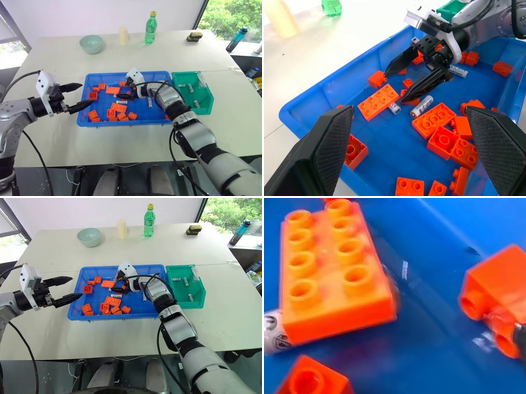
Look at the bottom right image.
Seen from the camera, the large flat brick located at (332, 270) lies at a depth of 13.0 cm.
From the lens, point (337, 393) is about 10.6 cm away.
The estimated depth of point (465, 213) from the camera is 16.1 cm.
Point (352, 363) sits 12.9 cm from the camera.
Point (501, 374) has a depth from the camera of 12.8 cm.
